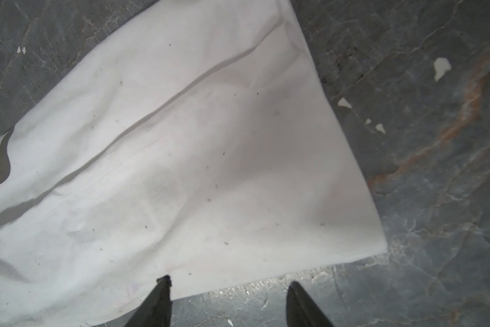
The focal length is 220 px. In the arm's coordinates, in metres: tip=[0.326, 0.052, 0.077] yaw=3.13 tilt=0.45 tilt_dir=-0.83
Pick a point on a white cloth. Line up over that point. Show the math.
White cloth: at (183, 169)
Spot straight below the gripper: (264, 228)
Error right in the image ≈ -0.058 m
Error up in the image ≈ 0.040 m
Image right, in the arm's axes = (cos(yaw), sin(yaw)) = (cos(3.13), sin(3.13)) = (-1.000, 0.012)
Image up, in the arm's axes = (-sin(yaw), cos(yaw)) = (-0.012, -1.000)
Move = error right · image right + error up · image up = -0.058 · (-1.000, 0.012) + 0.040 · (-0.012, -1.000) = (0.058, -0.041) m
New position = tip + move = (0.326, 0.052) + (0.058, -0.041) = (0.384, 0.011) m
Length of the move = √(0.058² + (-0.041)²) = 0.071 m
Already lined up (within 0.02 m)? 0.071 ≥ 0.02, so no
